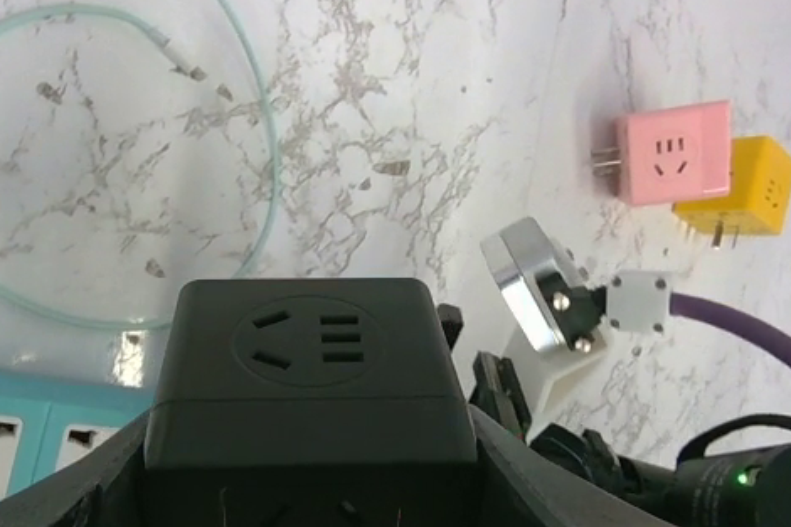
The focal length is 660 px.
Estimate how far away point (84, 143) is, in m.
0.281
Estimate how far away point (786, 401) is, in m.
0.689
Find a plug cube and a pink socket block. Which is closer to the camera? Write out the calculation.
Plug cube: pixel (754, 206), depth ~ 47.9 cm
Pink socket block: pixel (675, 150), depth ~ 41.4 cm
Depths: 41.4 < 47.9
Closer: pink socket block
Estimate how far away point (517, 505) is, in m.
0.098
